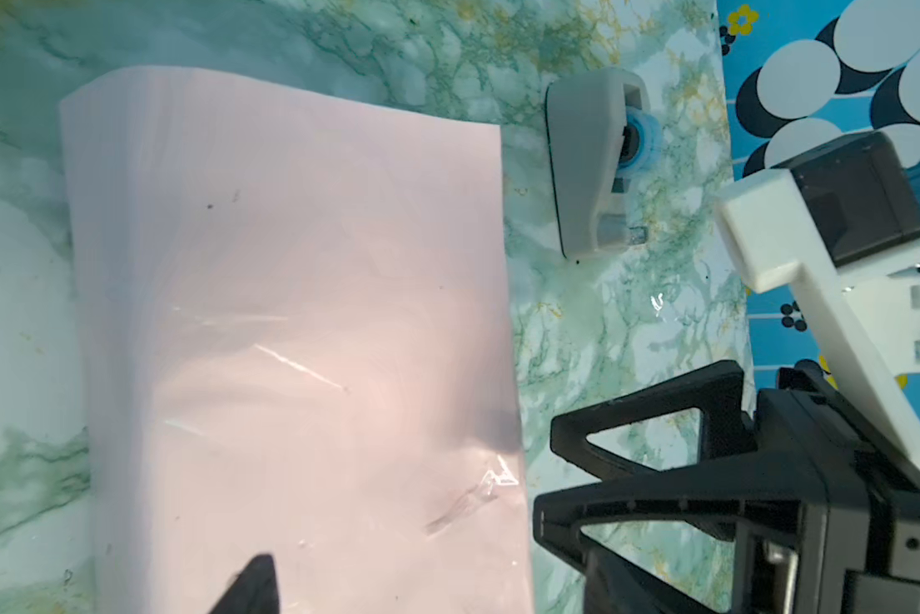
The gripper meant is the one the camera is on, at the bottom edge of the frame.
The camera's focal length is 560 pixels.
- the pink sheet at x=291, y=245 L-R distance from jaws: 0.039 m left
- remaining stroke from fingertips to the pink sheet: 0.091 m
